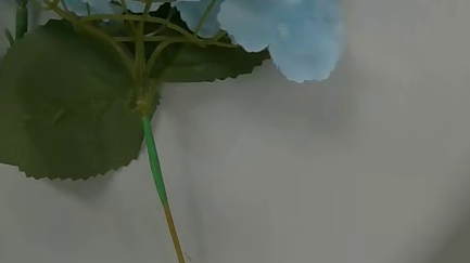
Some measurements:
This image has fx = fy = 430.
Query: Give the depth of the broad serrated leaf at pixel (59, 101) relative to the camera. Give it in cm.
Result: 22.4 cm
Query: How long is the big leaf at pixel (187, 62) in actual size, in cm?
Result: 5.2 cm
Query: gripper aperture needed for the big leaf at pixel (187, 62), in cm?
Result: 1.7 cm
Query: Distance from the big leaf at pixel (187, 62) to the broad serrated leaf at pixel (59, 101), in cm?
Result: 7.3 cm
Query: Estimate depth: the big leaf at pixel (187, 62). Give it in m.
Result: 0.211 m
